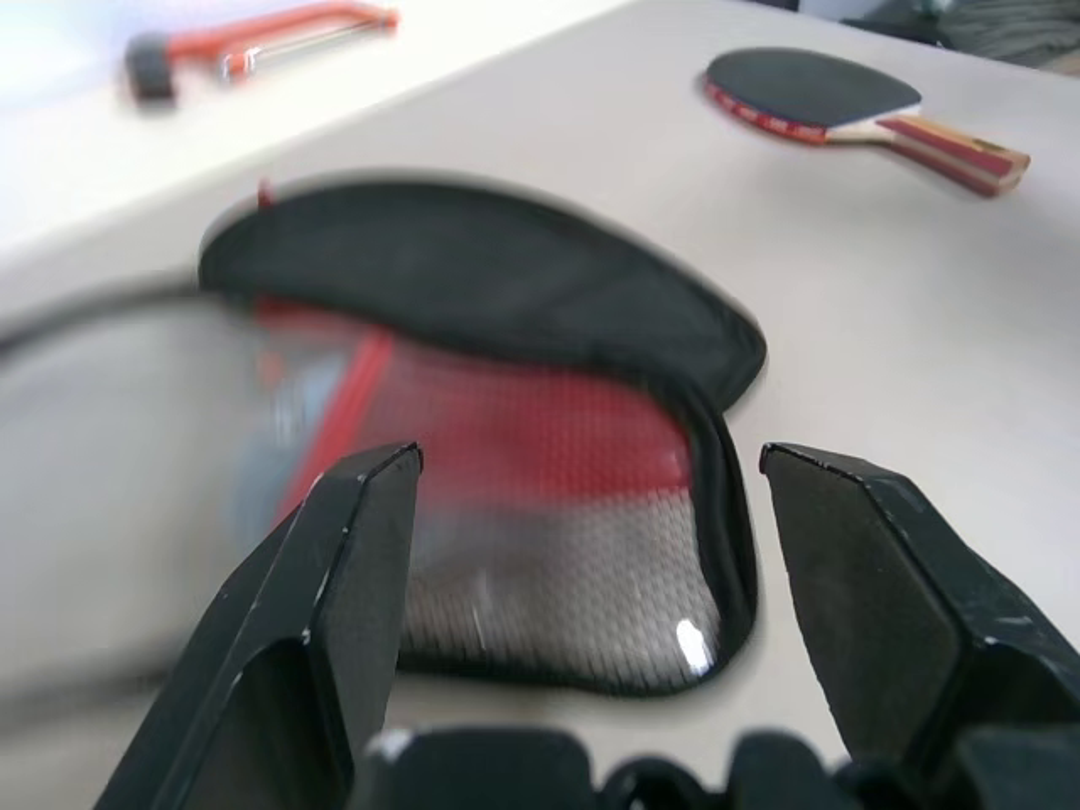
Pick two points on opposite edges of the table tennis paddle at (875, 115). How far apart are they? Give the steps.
True size: about 22.6 cm
Edge pixels: (707, 67), (1028, 160)
Apparent size = sqrt((1028 - 707)^2 + (160 - 67)^2) = 334 px
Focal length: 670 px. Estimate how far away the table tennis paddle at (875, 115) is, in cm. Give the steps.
Distance from the camera = focal length * true size / apparent size = 670 * 22.6 / 334 = 45.3 cm
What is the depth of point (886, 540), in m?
0.071
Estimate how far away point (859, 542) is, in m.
0.076
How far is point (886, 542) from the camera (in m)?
0.071
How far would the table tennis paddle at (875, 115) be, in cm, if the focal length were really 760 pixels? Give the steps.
Distance from the camera = focal length * true size / apparent size = 760 * 22.6 / 334 = 51.4 cm
